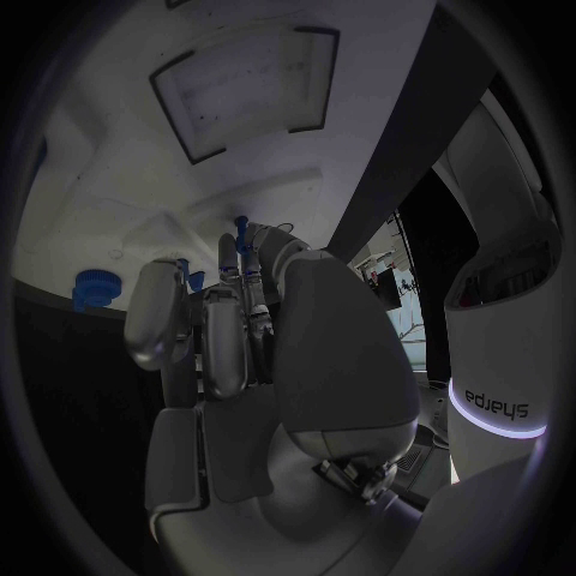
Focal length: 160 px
When point [192, 161] and point [389, 295] are compared by camera distance, the farther is point [389, 295].
Looking through the camera, point [274, 162] is about 9.6 centimetres away.
The estimated depth of point [237, 216] from the camera is 13.0 centimetres.
Relative to the camera, point [247, 168] sits at a depth of 9.5 centimetres.
The camera depth at point [157, 178] is 7.2 centimetres.
In this image, the depth of point [329, 199] is roughly 15.5 centimetres.
